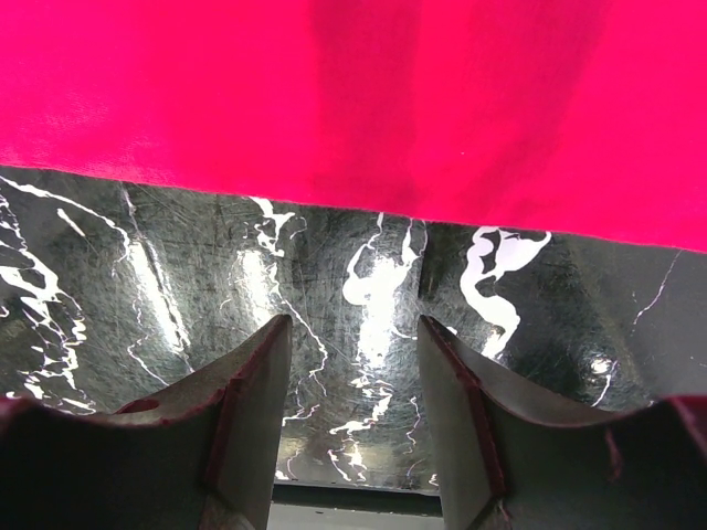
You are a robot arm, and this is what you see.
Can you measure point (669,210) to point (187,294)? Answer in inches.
6.2 in
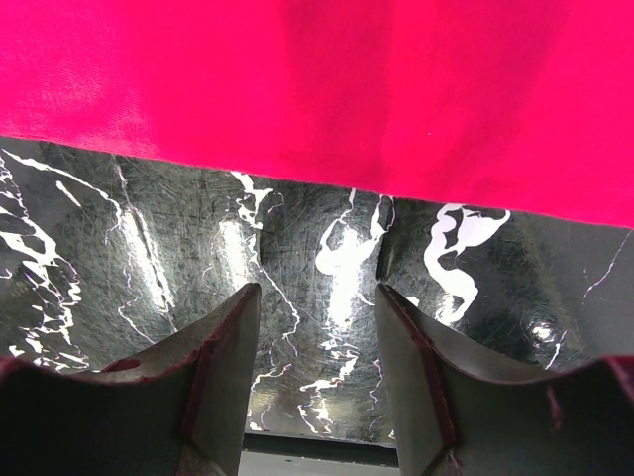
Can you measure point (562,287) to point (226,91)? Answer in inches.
5.4 in
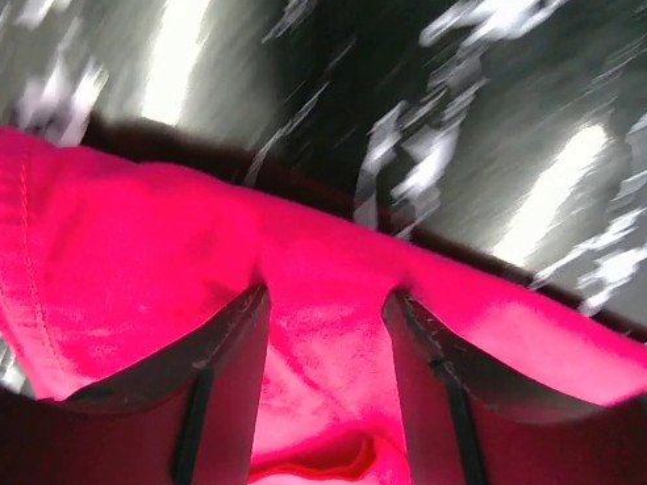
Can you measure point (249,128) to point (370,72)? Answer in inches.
1.2 in
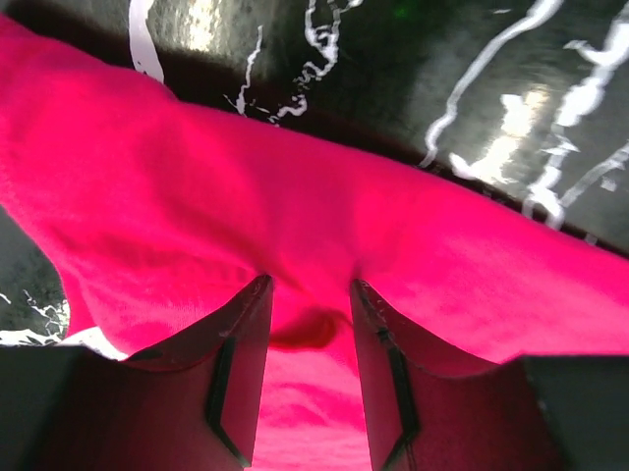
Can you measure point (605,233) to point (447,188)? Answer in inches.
2.7 in
